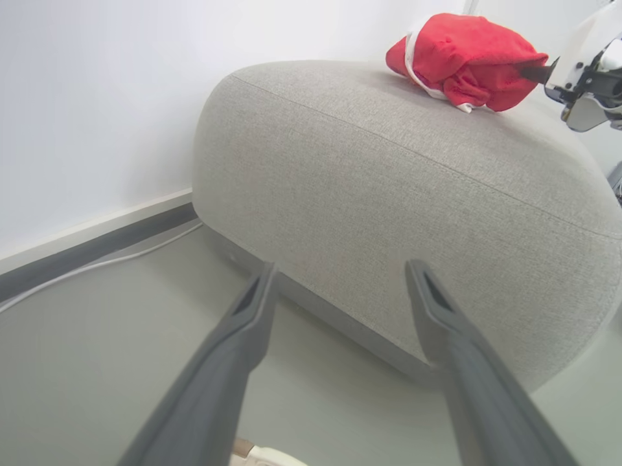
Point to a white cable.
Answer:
[63,277]

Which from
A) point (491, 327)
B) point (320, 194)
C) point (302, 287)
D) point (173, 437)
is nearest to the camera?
point (173, 437)

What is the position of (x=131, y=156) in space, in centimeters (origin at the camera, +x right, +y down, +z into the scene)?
(-29.1, -12.4, 55.3)

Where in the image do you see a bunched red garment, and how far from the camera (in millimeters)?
[471,57], 329 millimeters

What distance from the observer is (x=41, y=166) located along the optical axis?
0.45m

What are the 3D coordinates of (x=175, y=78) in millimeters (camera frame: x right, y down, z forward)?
(-215, -249, 541)

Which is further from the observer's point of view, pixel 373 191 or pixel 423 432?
pixel 423 432

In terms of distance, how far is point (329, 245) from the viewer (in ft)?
1.24

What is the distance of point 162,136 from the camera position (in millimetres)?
581

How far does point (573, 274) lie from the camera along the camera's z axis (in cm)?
25.1

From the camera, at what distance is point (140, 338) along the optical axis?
0.47m

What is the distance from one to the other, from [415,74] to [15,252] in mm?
590

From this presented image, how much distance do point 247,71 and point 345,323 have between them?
36.3 centimetres

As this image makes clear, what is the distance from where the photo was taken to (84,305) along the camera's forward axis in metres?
0.49

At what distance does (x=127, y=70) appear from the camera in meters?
0.48

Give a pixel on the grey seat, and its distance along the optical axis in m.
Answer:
(400, 188), 0.316 m

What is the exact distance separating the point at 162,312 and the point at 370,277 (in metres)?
0.34

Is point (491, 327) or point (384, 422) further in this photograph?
point (384, 422)

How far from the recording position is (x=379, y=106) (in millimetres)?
365

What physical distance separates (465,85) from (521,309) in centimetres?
25.9
